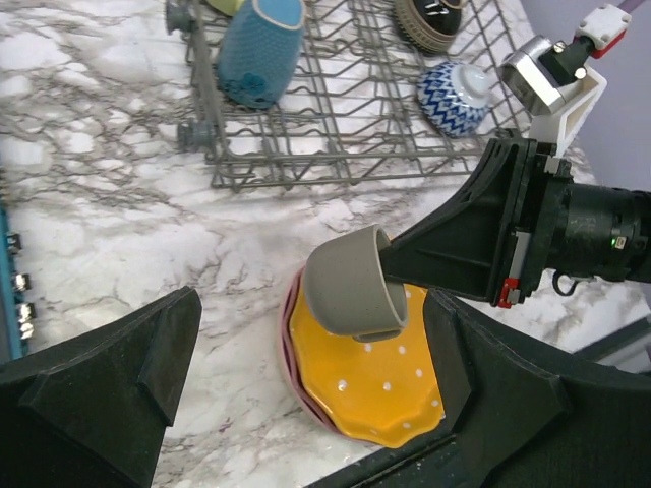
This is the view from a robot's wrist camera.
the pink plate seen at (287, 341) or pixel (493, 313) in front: pink plate seen at (287, 341)
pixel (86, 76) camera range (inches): 15.2
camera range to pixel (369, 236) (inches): 9.1
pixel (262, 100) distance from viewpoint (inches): 17.0
